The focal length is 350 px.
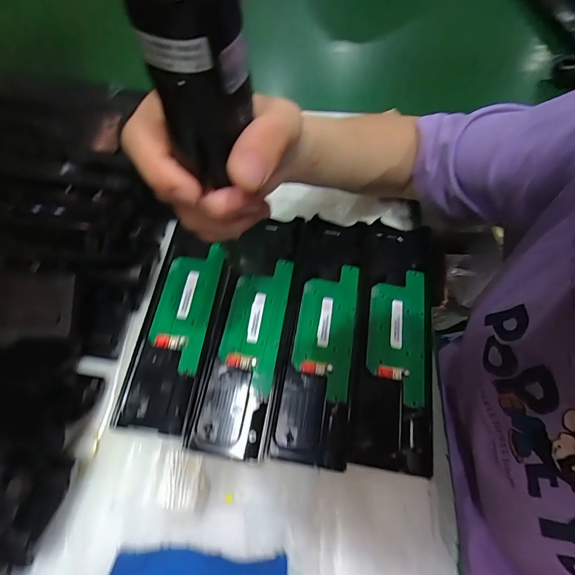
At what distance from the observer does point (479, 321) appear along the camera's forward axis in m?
0.310

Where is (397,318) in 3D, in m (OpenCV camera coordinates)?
(0.109, 0.030, 0.348)

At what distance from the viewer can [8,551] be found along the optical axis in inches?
9.19

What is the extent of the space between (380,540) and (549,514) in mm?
119

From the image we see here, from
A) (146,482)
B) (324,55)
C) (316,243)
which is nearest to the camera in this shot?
(146,482)

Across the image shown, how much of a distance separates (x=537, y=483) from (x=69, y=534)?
1.145ft

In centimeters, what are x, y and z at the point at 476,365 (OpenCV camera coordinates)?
(16.7, 6.9, 31.1)

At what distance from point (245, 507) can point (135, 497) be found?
0.090 metres

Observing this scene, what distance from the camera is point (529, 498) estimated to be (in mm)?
250

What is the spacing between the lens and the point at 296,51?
2.731 ft

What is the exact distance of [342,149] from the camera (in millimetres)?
280

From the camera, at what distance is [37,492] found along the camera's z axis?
25.3 centimetres

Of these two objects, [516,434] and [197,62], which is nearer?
[197,62]

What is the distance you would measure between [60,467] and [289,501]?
0.178 metres

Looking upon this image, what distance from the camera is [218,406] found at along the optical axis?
318 millimetres

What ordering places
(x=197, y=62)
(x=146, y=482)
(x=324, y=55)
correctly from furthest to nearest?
1. (x=324, y=55)
2. (x=146, y=482)
3. (x=197, y=62)

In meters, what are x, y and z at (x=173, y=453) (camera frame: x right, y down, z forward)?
(-0.097, 0.141, 0.299)

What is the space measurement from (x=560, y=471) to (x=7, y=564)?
1.205 ft

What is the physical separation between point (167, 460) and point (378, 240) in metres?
0.301

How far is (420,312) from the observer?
13.74 inches

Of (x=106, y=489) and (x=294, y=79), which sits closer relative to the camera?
(x=106, y=489)

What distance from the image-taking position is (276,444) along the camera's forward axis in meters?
0.304

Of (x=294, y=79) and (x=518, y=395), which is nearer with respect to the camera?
(x=518, y=395)
